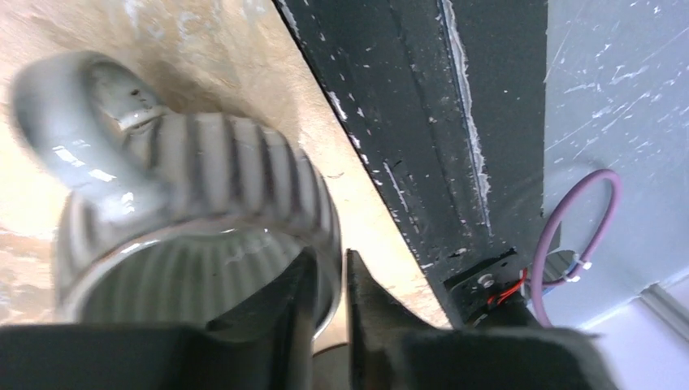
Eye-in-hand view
Sideways move to line up with the dark grey ceramic mug, please. I need it in millimetres. No need to be exact. Write numbers in words.
thirty-two millimetres to the left
